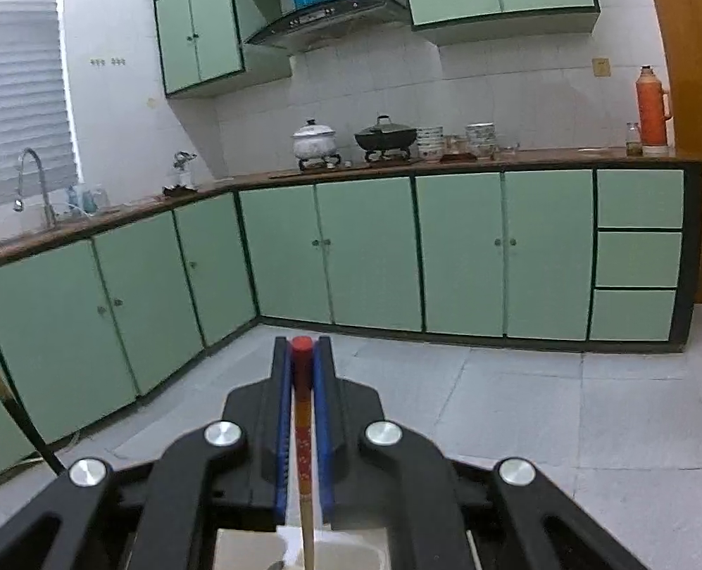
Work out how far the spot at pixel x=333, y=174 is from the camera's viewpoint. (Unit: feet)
About 6.1 ft.
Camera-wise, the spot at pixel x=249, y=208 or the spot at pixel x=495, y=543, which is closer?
The spot at pixel x=495, y=543.
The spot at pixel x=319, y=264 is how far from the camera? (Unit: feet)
About 6.7 ft.
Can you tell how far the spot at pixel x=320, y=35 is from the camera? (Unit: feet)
About 6.4 ft.
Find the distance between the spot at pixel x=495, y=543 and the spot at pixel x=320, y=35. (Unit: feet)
About 7.5 ft.
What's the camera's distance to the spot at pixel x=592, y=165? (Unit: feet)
About 4.4 ft.
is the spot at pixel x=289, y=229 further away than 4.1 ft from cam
Yes.
